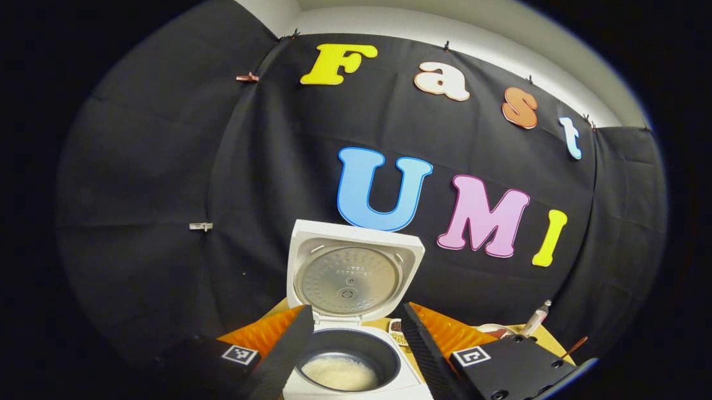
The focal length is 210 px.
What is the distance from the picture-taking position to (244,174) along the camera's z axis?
2.360 ft

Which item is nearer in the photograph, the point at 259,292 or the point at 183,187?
the point at 183,187

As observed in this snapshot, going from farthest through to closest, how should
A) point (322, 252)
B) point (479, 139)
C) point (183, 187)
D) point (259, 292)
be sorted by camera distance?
1. point (259, 292)
2. point (479, 139)
3. point (183, 187)
4. point (322, 252)

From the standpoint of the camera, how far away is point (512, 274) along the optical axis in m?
0.58

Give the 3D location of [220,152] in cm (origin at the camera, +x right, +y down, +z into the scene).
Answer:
(-54.4, -23.1, 68.2)

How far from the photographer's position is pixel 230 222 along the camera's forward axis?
0.71 meters

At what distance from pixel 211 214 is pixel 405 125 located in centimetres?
84.0

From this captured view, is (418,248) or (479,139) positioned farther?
(479,139)

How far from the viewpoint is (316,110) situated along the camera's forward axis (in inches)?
28.08

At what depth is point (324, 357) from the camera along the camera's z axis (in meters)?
0.33

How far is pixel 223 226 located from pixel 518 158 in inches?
47.78

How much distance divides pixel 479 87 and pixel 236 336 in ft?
3.43

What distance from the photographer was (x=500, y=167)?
0.63m

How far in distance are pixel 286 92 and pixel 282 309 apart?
3.141ft

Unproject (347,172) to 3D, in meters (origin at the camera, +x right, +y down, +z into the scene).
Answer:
(-0.028, -0.107, 0.699)

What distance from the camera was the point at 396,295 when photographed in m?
0.37

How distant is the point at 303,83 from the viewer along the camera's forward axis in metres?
0.71

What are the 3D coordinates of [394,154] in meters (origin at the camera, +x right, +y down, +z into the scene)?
(0.133, -0.179, 0.686)

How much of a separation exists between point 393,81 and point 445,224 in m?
0.66

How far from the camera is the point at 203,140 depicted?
59.2cm

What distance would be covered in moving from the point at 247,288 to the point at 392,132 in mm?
925

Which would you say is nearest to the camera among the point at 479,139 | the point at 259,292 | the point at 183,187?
the point at 183,187

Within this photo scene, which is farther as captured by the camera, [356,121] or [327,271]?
[356,121]
